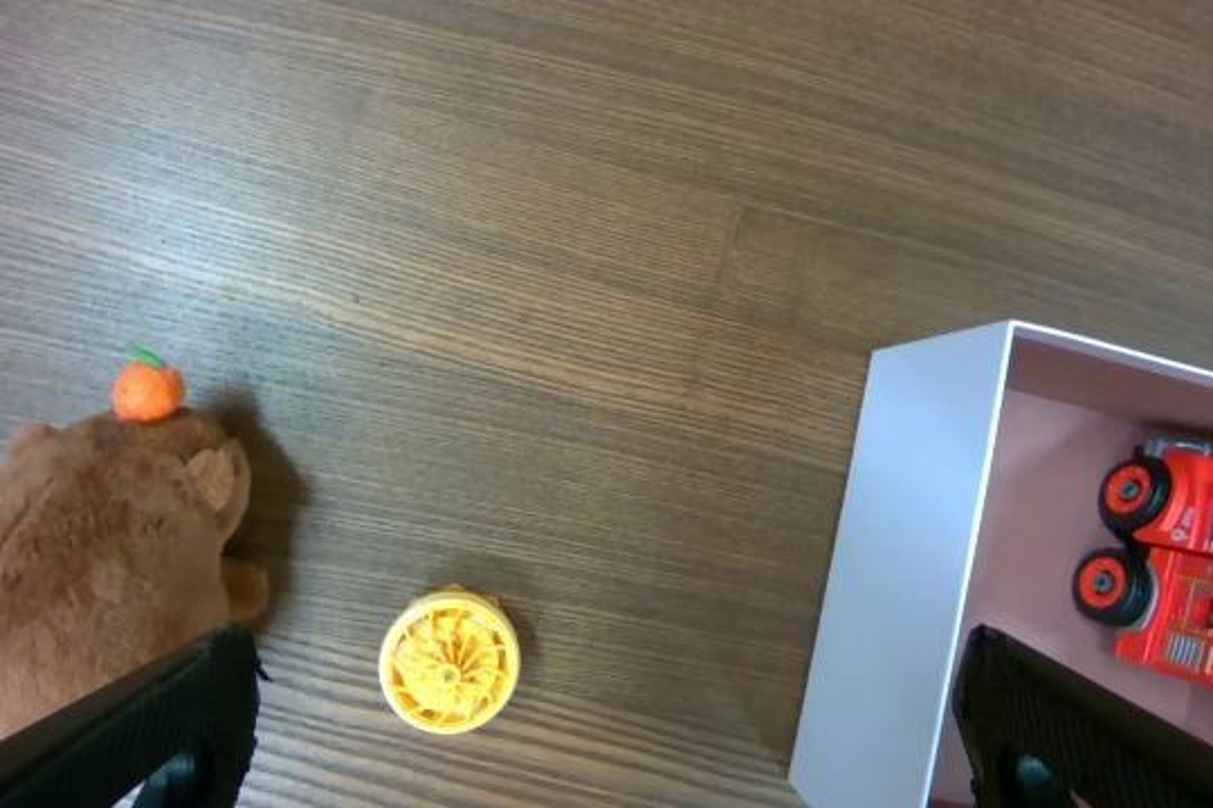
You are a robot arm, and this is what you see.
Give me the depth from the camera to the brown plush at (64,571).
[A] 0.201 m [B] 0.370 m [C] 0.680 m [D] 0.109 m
A
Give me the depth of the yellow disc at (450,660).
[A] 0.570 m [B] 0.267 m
B
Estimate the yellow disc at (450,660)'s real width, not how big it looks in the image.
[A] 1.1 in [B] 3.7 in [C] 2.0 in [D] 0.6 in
C
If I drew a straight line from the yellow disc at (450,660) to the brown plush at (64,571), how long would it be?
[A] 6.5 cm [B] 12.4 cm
B
